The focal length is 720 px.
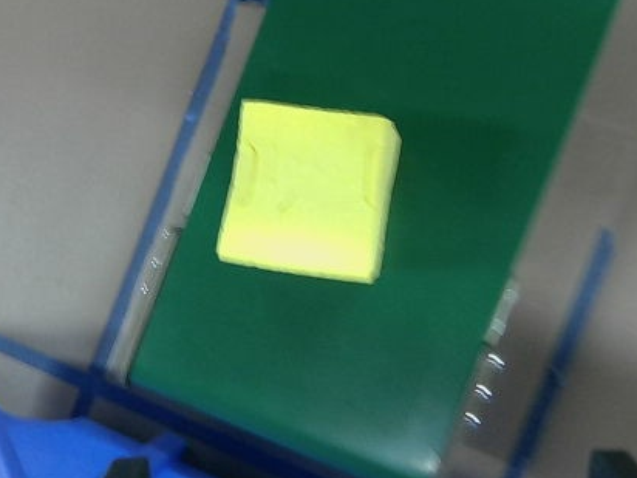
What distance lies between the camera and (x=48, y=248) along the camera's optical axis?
0.41 metres

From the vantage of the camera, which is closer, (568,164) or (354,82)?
(354,82)

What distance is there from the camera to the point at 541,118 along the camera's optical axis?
0.34 meters

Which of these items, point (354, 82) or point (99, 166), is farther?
point (99, 166)

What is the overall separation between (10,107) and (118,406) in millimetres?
185

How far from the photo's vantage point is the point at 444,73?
0.35 m

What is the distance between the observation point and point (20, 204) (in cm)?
40.9

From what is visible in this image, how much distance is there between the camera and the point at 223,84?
0.41 metres

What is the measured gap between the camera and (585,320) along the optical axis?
0.45 metres

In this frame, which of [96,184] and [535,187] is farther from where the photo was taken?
[96,184]

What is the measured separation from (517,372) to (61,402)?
280 millimetres

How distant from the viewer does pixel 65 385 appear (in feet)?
1.40

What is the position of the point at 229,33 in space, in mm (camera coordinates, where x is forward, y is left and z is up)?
(404, 51, 118)

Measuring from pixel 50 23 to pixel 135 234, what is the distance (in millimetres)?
127

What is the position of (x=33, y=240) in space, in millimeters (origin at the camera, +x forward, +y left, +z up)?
(412, 165, -1)

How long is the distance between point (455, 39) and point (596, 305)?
0.20m

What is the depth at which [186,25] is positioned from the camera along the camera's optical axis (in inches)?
15.83

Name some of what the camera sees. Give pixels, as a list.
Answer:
- yellow foam block [308,191]
